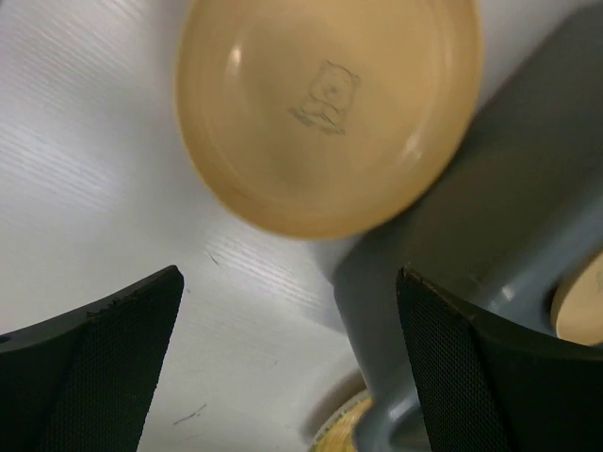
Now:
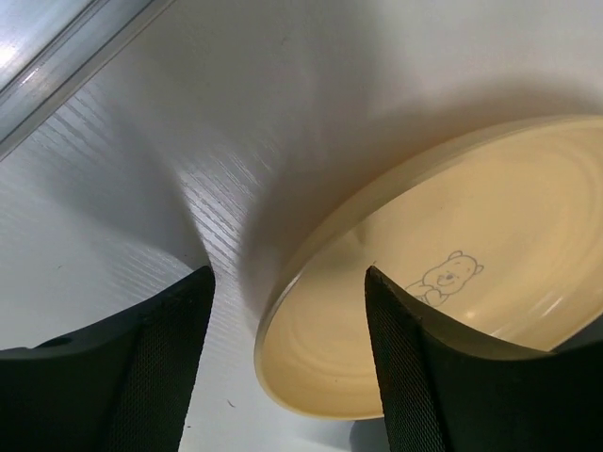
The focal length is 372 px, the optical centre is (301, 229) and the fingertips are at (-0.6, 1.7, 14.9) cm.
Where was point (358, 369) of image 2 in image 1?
[295, 202]
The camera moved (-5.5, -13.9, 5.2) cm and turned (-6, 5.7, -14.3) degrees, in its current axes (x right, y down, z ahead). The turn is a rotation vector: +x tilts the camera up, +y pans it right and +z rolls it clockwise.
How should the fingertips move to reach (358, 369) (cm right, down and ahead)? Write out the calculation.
Match in image 1: (295, 202)
Lens distortion: small
Corrected for the turn = (295, 202) rotated by (6, -5.7, 14.3) degrees = (270, 157)
Disparity in y = 157 − 369 = -212 px
Pixels from centre = 157 − 229 = -72 px
Depth = (focal length × move down − pixels from centre × move ahead) ÷ disparity = (372 × (-13.9) − (-72) × 5.2) ÷ (-212) = (-5170.8 − (-374.4)) ÷ (-212) = -4796.4 ÷ (-212) = 22.6 cm
Right of the camera = (x − centre x) × depth ÷ focal length = (358 − 301) × 22.6 ÷ 372 = 3.5 cm
Down from the camera = (y − centre y) × depth ÷ focal length = (369 − 229) × 22.6 ÷ 372 = 8.5 cm
From the fingertips = (right, down, depth) − fingertips = (3.5, 8.5, 22.6) − (-0.6, 1.7, 14.9) = (4.1, 6.8, 7.7) cm
If I closed now, would that point be between the fingertips? no
